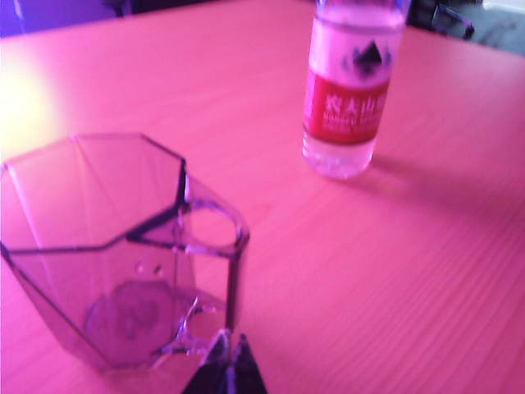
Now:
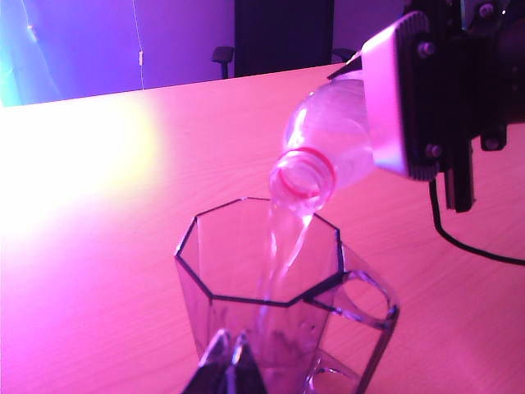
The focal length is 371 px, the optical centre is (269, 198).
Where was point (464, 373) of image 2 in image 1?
[347, 287]
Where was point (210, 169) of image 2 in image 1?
[83, 116]
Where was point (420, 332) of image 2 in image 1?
[307, 254]
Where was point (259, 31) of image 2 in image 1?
out of view
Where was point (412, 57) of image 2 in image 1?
out of view
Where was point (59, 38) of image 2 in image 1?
out of view
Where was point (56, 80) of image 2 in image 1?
out of view
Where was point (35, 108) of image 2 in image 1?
out of view
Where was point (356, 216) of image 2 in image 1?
[248, 149]
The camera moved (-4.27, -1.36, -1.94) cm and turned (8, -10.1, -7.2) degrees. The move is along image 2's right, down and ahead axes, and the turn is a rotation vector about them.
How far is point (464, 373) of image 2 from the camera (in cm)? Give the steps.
Same point in image 1: (347, 287)
Lens distortion: small
Corrected for the turn = (347, 287) rotated by (-8, 10.1, 7.2) degrees = (408, 365)
Shift in x = 408 - 464 = -56 px
Pixels from centre = 408 - 269 = 139 px
Depth = (focal length · move right - pixels from centre · move ahead) / shift = (371 · (-4.27) - 139 · (-1.94)) / (-56) = (-1584.17 - (-269.66)) / (-56) = -1314.51 / (-56) = 23.5 cm
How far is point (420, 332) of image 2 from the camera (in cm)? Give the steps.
Same point in image 1: (307, 254)
Lens distortion: small
Corrected for the turn = (307, 254) rotated by (-8, 10.1, 7.2) degrees = (366, 320)
Shift in x = 366 - 420 = -54 px
Pixels from centre = 366 - 269 = 97 px
Depth = (focal length · move right - pixels from centre · move ahead) / shift = (371 · (-4.27) - 97 · (-1.94)) / (-54) = (-1584.17 - (-188.18)) / (-54) = -1395.99 / (-54) = 25.9 cm
